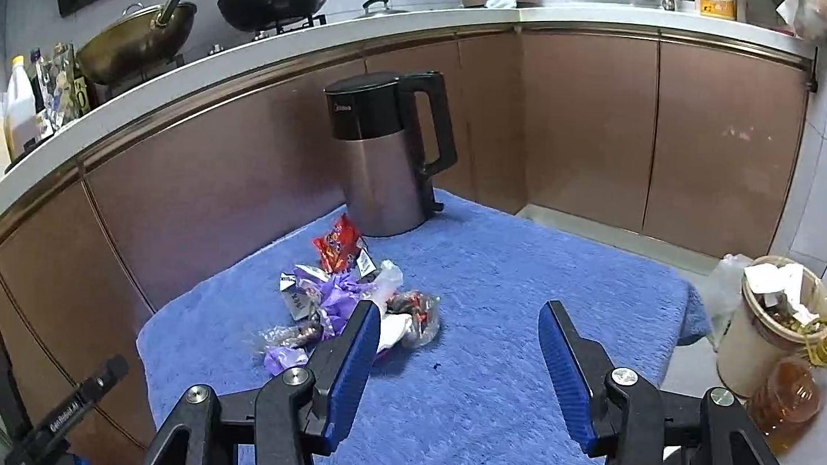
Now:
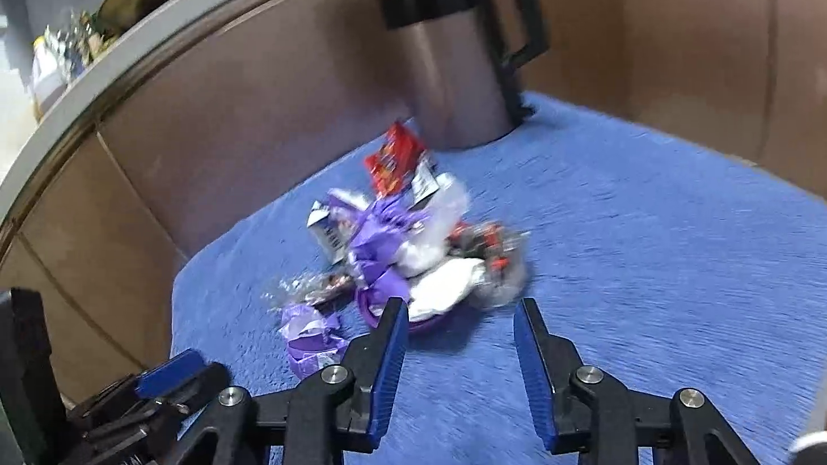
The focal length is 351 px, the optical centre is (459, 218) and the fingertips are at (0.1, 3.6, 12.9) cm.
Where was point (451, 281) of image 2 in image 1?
[393, 327]
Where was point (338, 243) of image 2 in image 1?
[301, 305]
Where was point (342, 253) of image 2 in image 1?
[305, 312]
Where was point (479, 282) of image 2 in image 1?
[408, 329]
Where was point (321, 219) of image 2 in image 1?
[289, 287]
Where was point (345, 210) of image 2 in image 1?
[310, 280]
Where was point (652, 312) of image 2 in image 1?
[523, 344]
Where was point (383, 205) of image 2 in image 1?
[341, 278]
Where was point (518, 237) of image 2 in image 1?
[433, 300]
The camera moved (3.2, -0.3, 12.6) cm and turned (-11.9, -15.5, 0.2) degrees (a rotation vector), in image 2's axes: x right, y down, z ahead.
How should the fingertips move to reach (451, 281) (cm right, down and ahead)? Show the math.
Match in image 1: (393, 327)
Lens distortion: too large to triangulate
Depth ≈ 21.9 cm
Right of the camera = (x − centre x) × depth / focal length = (451 − 459) × 21.9 / 351 = -0.5 cm
Down from the camera = (y − centre y) × depth / focal length = (281 − 218) × 21.9 / 351 = 3.9 cm
From the fingertips = (right, down, depth) − fingertips = (-0.5, 3.9, 21.9) − (0.1, 3.6, 12.9) = (-0.6, 0.3, 9.0) cm
Would closing now pinch that exact spot? no
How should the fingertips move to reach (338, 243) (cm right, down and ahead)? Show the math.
Match in image 1: (301, 305)
Lens distortion: too large to triangulate
Depth ≈ 31.5 cm
Right of the camera ≈ -11.3 cm
Down from the camera ≈ 2.4 cm
From the fingertips = (right, down, depth) − fingertips = (-11.3, 2.4, 31.5) − (0.1, 3.6, 12.9) = (-11.4, -1.2, 18.6) cm
Would closing now pinch that exact spot? no
